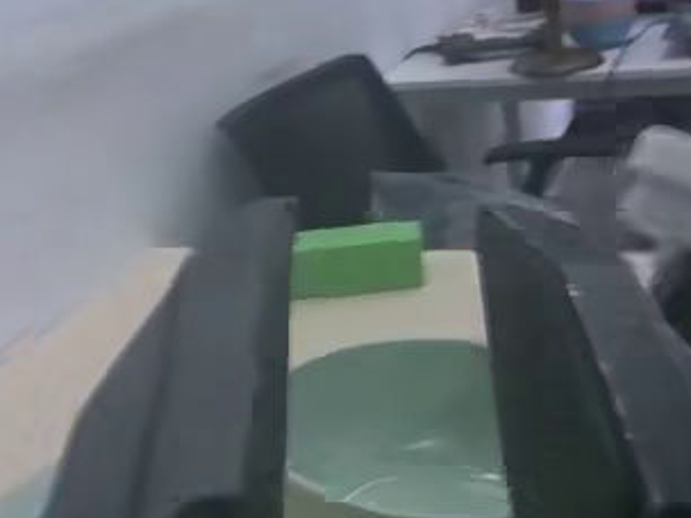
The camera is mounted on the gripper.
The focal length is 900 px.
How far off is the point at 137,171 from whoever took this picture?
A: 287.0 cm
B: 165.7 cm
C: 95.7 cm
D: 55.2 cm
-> C
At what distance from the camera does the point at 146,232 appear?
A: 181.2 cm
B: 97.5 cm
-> B
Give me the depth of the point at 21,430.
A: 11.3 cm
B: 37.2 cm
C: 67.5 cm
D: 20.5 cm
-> C
